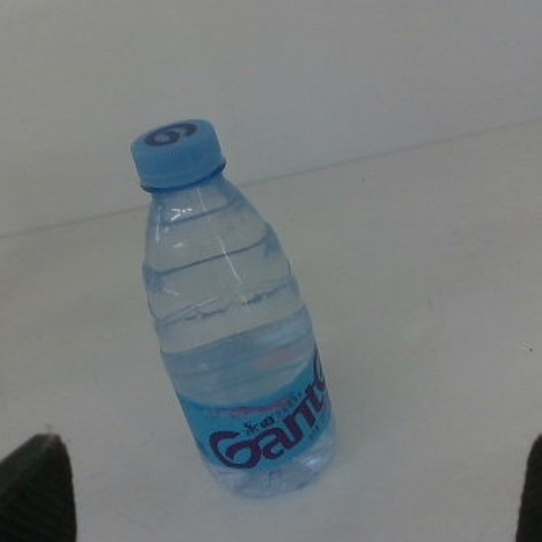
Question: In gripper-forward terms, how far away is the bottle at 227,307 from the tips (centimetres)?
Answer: 16.2 cm.

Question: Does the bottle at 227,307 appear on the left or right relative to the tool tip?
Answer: Left.

